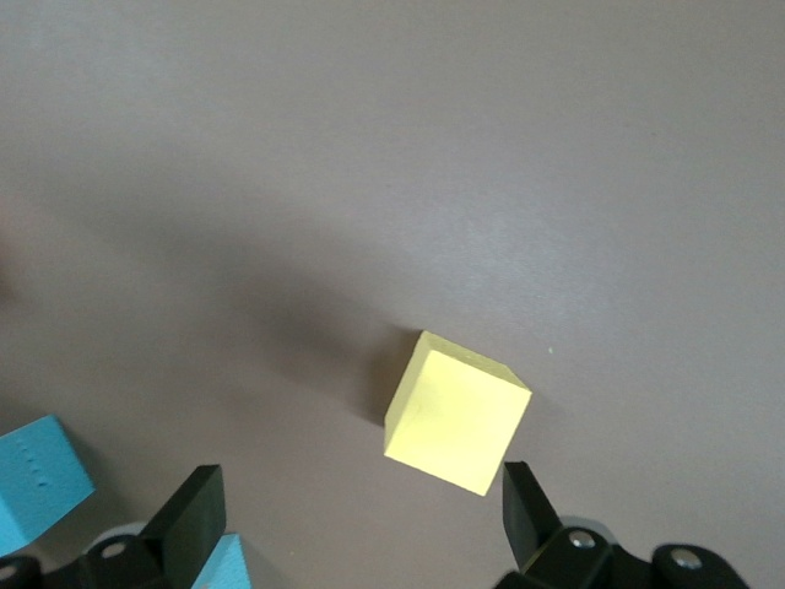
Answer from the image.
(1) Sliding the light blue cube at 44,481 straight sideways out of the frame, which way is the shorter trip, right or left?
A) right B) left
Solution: B) left
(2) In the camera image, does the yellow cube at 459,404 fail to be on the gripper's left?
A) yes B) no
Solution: A) yes
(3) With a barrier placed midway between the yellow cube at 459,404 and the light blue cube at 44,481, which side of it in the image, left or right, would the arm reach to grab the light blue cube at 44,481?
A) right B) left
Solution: B) left
